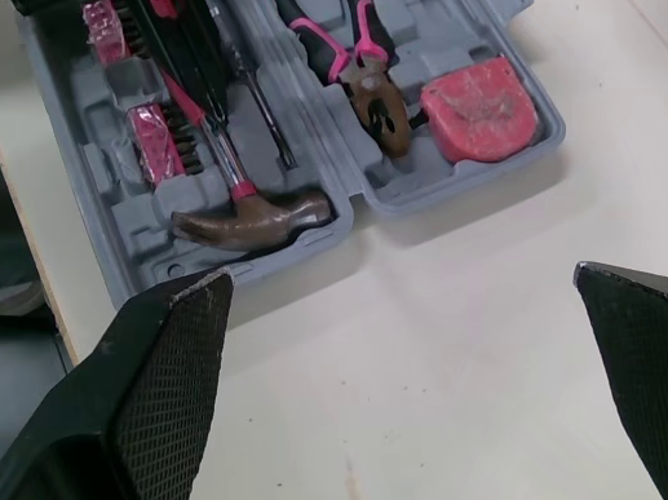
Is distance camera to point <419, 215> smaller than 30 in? Yep.
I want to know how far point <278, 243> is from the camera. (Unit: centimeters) 25.0
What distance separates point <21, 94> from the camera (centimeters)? 28.6
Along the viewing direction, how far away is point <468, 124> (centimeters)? 26.6
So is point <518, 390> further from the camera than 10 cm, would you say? Yep.
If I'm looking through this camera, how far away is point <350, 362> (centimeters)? 24.7
